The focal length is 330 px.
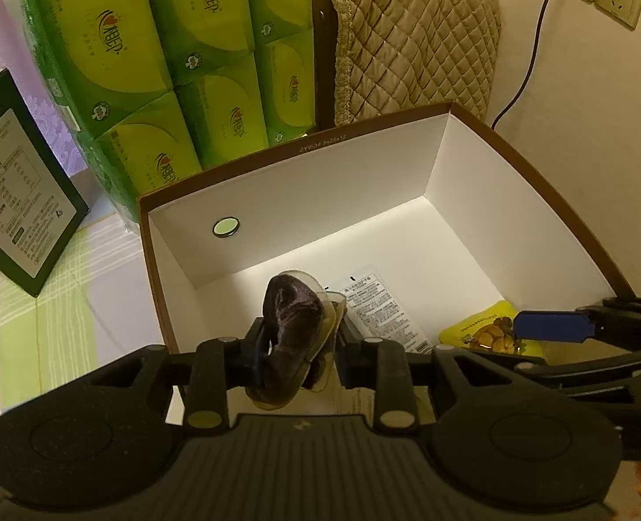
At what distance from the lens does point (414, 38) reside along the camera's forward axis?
38.6 centimetres

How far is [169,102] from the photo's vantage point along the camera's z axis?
0.712 feet

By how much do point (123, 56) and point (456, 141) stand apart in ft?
0.872

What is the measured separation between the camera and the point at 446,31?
1.361 ft

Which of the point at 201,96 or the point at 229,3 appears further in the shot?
the point at 201,96

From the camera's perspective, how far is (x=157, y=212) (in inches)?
7.05

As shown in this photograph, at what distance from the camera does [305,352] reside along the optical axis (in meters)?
0.128

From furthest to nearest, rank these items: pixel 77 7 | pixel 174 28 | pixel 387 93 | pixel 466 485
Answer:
pixel 387 93 > pixel 174 28 > pixel 77 7 > pixel 466 485

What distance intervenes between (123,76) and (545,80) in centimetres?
66.9

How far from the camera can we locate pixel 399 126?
0.225 m

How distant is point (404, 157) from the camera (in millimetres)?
259

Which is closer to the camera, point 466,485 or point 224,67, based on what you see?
point 466,485

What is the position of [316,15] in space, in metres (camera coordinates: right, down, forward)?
(0.000, -0.289, 0.312)

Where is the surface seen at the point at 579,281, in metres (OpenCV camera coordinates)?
(0.185, 0.017, 0.180)

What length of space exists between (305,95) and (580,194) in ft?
1.866

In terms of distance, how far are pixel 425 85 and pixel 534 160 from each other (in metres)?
0.306

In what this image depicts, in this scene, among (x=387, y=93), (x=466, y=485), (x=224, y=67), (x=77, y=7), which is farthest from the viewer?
(x=387, y=93)

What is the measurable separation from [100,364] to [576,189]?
79.2cm

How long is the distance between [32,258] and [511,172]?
1.442ft

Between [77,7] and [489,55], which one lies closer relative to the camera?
[77,7]

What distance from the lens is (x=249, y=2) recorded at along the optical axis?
0.680 feet

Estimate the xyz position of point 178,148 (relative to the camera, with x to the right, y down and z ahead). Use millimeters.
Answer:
(-121, -95, 252)

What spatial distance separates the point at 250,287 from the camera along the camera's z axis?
0.269 meters
